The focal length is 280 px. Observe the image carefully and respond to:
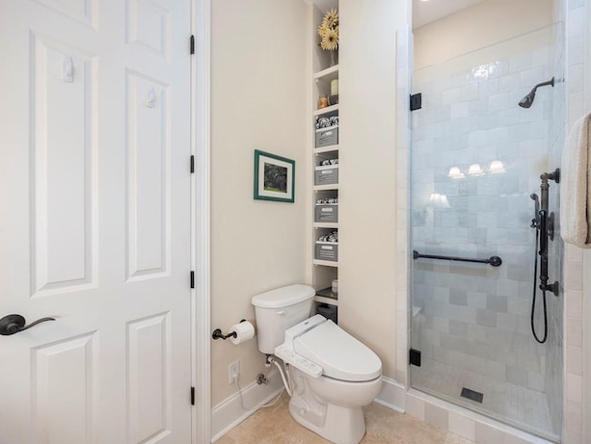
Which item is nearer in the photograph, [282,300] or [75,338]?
[75,338]

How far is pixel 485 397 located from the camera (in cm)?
160

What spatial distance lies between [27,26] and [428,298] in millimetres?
2298

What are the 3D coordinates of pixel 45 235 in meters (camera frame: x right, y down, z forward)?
(-0.87, 0.05, 0.98)

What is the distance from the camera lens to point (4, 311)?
891 mm

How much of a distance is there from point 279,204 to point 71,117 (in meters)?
1.17

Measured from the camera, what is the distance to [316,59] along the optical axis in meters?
2.21

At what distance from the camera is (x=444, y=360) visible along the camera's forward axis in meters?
1.77

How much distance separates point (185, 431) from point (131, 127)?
146cm

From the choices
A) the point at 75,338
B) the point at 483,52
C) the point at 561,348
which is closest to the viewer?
the point at 75,338

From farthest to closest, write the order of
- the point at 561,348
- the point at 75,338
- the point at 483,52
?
the point at 483,52, the point at 561,348, the point at 75,338

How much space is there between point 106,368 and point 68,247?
51cm

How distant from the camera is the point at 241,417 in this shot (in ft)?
5.35

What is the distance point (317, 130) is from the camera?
2.15 m

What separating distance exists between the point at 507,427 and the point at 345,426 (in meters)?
0.84

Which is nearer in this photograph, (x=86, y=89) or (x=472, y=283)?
(x=86, y=89)

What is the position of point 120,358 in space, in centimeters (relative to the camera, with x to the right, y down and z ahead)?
(-73, 57, 116)

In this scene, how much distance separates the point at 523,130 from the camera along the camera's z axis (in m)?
1.56

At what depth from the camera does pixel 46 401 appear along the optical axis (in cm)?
98

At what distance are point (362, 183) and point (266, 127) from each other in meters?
0.74

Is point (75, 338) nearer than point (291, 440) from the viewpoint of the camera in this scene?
Yes

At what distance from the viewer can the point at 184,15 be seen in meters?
1.38

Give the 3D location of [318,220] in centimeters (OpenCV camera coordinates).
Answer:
(18, -1, 215)
